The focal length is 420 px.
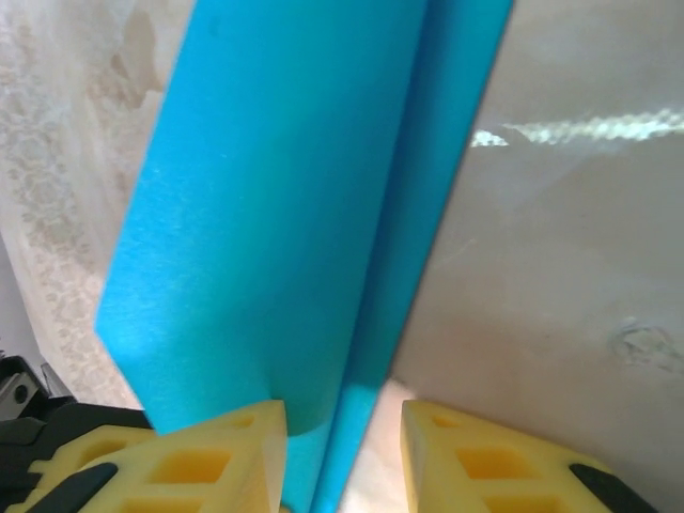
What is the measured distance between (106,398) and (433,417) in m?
0.329

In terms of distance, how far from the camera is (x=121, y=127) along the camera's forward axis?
163 millimetres

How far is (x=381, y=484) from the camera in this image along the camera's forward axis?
4.25 inches

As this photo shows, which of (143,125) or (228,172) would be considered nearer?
(228,172)

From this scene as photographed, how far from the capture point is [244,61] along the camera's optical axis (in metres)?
0.067

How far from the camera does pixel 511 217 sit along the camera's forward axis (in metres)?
0.066

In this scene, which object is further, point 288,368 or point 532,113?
point 288,368

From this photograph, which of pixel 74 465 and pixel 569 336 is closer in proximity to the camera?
pixel 569 336

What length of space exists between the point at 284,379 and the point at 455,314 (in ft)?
0.131

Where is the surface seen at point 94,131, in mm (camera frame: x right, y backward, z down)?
(-111, -186, -58)

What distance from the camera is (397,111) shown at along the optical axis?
2.86 inches

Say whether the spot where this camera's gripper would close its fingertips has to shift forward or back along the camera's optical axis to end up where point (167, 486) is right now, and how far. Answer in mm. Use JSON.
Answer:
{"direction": "back", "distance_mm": 35}

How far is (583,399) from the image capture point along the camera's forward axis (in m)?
0.066

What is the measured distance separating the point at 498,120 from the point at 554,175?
1.2 centimetres

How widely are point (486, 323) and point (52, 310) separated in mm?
437

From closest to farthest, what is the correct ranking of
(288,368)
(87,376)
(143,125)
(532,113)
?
(532,113), (288,368), (143,125), (87,376)

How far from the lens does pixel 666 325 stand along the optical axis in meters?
0.056

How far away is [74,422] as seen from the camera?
4.56 inches

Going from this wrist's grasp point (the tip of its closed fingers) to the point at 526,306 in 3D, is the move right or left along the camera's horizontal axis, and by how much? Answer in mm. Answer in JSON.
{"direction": "right", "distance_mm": 29}

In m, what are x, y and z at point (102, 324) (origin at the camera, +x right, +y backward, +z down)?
(-0.048, -0.084, 0.013)

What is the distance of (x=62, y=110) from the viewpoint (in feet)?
0.690

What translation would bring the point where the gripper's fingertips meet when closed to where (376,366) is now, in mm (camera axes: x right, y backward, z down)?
(7, -2, -11)

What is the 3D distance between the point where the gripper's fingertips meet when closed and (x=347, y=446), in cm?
2.2

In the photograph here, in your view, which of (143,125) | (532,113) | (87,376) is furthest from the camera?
(87,376)

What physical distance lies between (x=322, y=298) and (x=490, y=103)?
47 mm

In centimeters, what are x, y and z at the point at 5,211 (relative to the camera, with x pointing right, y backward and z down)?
(-34.6, -42.8, -5.2)
